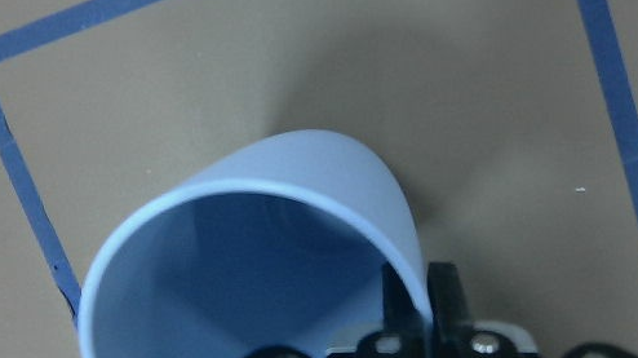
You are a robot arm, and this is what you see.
To line up with the cup, the gripper must shift left.
The cup lies ahead of the gripper tips, along the gripper axis, by 6.0 centimeters.
